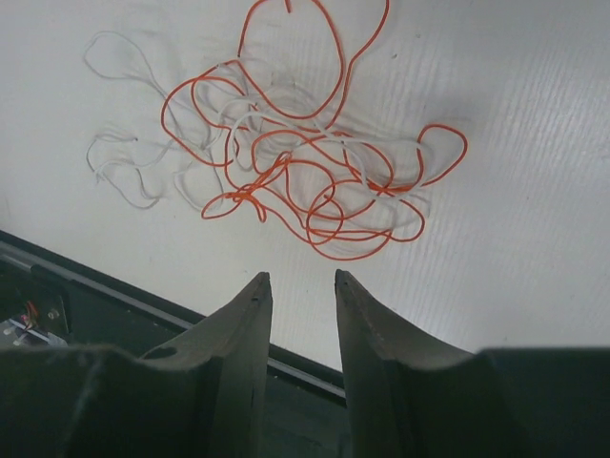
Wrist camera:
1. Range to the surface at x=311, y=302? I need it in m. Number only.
0.319
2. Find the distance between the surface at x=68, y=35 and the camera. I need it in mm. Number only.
317
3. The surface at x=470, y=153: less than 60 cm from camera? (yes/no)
yes
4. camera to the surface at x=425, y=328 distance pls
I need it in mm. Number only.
284
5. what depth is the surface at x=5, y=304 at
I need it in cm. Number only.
46.9
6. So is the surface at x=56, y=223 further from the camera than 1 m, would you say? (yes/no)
no
